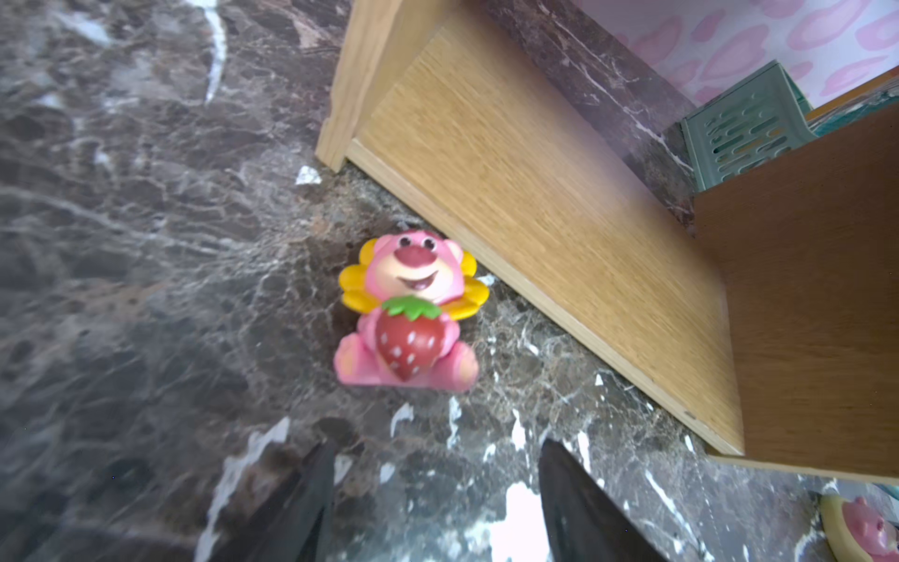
- measured fingertip distance to the pink bear toy @ (413, 289): 2 inches
- Image vertical correction to aim the jaws at the strawberry: up
